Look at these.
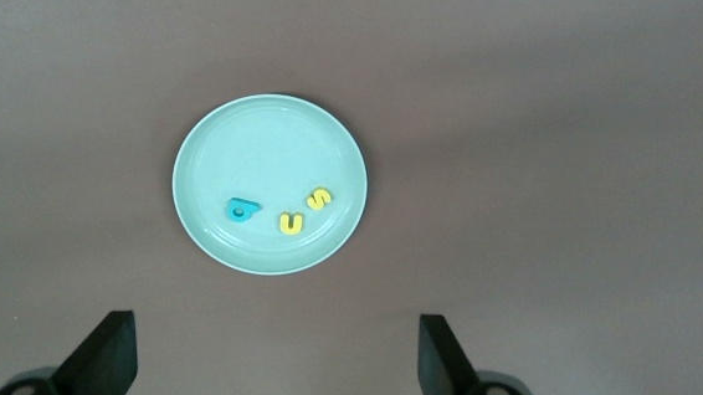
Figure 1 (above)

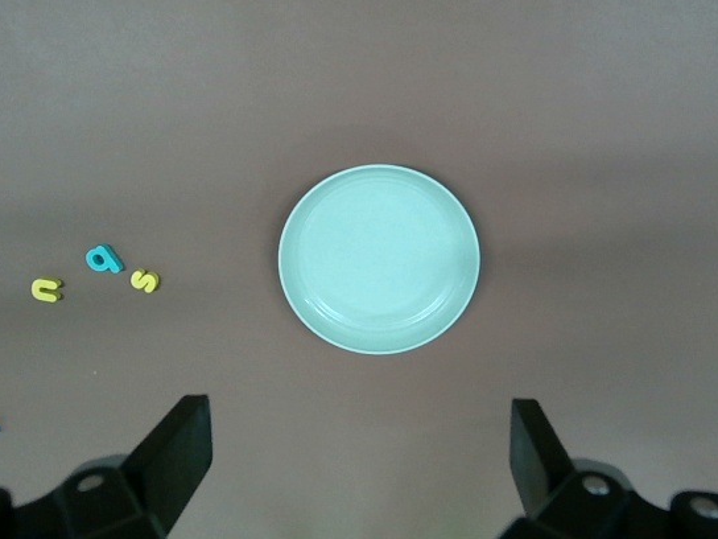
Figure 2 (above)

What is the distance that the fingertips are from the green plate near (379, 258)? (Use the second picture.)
365 mm
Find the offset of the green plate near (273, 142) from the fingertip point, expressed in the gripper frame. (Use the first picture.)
Left 27 mm, then up 28 mm, then forward 344 mm
